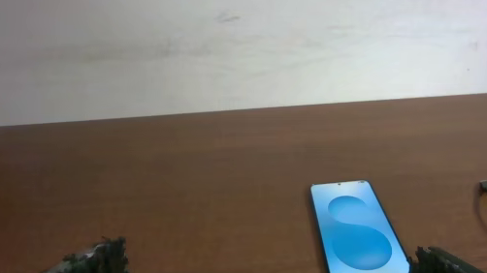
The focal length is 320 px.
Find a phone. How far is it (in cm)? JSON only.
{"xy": [363, 250], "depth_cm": 30.2}
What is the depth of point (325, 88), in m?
0.61
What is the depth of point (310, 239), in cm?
32.4
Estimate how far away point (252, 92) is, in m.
0.61
